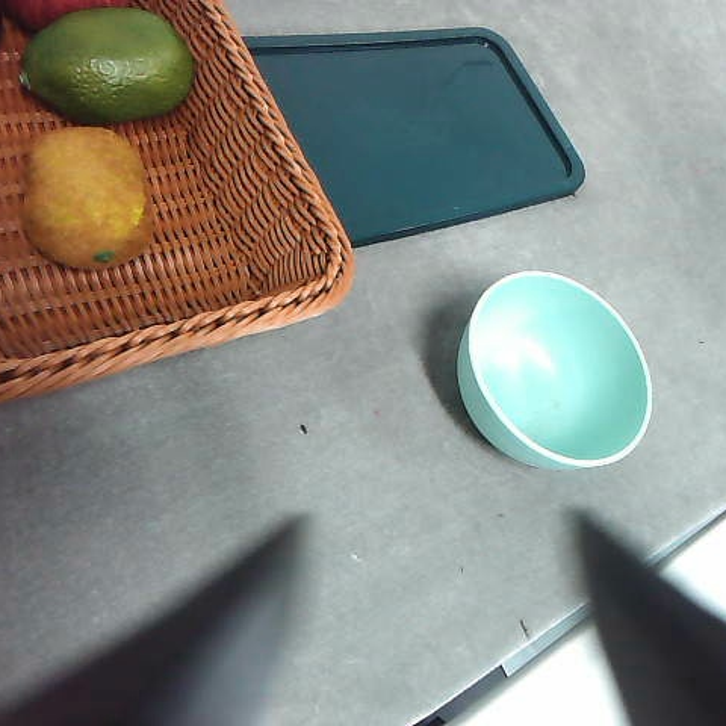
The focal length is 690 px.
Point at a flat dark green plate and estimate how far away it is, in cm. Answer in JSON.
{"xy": [407, 127], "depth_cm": 49.0}
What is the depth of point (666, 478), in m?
0.456
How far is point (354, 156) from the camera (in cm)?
45.6
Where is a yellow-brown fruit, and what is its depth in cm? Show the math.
Position in the image: (86, 198)
Edges: (87, 127), (87, 266)
Size in pixels = 266 - 127 = 139 px
Physical size ≈ 6.6 cm
Depth = focal length · physical size / size in pixels = 690 · 6.6 / 139 = 32.8 cm
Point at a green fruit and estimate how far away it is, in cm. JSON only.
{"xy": [109, 64], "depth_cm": 34.1}
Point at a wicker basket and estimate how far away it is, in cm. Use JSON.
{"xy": [271, 227], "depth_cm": 36.8}
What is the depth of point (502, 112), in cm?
54.1
